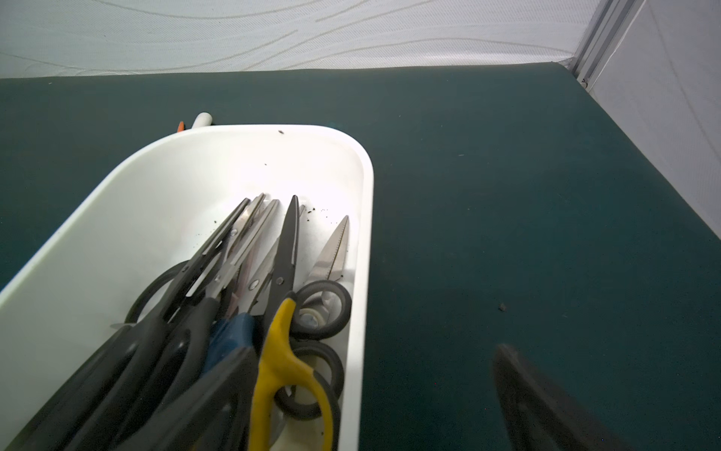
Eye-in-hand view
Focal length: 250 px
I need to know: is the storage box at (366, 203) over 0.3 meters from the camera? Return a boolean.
False

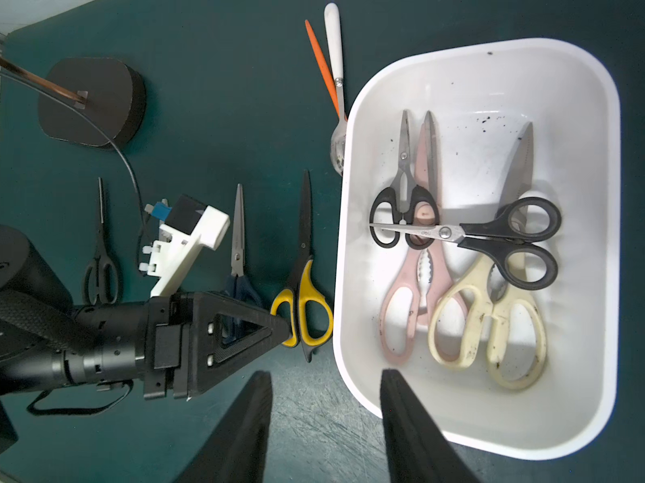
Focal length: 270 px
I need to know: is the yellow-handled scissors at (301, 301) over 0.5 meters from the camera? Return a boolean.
False

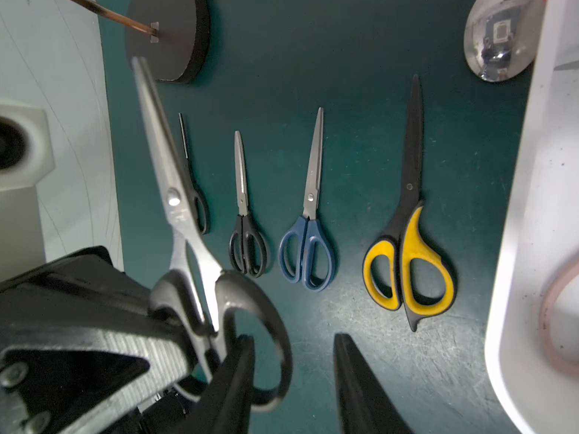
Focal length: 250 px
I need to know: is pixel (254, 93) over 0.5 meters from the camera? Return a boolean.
False

